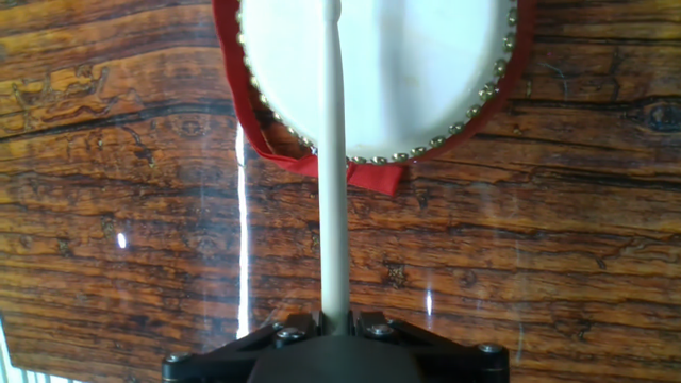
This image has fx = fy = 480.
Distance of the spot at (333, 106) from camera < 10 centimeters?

No.

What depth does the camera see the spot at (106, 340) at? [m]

0.57 meters.

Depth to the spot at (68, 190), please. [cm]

53 centimeters.

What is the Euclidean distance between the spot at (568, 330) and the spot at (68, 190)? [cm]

52 centimeters.

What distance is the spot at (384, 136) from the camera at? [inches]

11 inches.

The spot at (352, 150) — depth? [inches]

11 inches.

